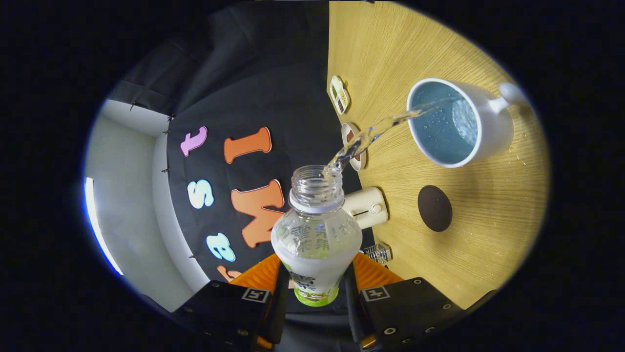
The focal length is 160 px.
[request] The spot at <358, 165> or the bottle @ <316, 239>: which one is nearer the camera?
[reply] The bottle @ <316, 239>.
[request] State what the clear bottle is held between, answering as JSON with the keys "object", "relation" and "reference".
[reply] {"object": "clear bottle", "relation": "held between", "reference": "gripper fingers"}
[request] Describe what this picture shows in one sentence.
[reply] Water is being poured from a white mug with a light blue inside into an open clear plastic bottle held by a gripper, with a wooden surface and a dark backdrop with colourful letters behind.
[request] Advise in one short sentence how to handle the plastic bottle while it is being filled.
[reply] Hold it upright and steady with a gentle grip so it doesn't get squeezed or spill.
[request] Estimate how far the point @ <368, 208> lies from the spot at <185, 163> in the physical scene.
[reply] 117.7 cm.
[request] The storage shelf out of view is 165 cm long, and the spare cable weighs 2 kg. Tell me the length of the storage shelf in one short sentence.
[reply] The storage shelf is 165 cm long.
